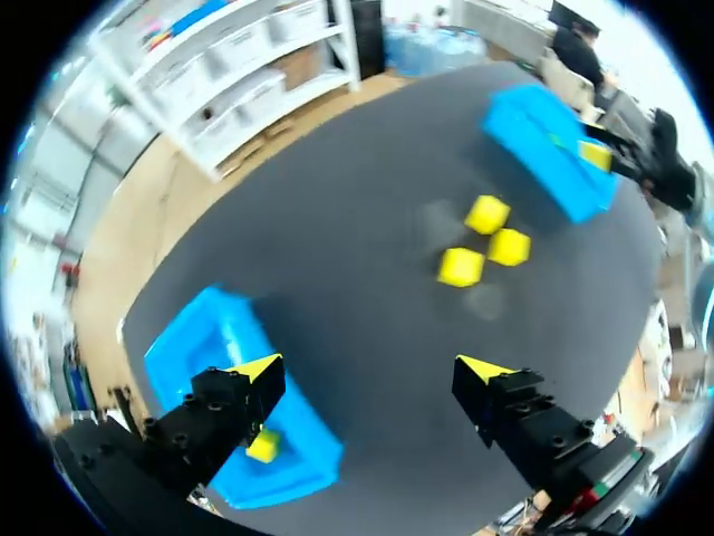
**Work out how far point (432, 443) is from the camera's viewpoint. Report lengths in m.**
0.211 metres.

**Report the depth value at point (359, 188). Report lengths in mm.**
286 millimetres.

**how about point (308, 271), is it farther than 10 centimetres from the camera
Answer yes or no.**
Yes.

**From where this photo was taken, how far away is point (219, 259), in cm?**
27.6 centimetres.

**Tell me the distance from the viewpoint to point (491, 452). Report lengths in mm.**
200 millimetres.

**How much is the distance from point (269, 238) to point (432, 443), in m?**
0.319 metres.

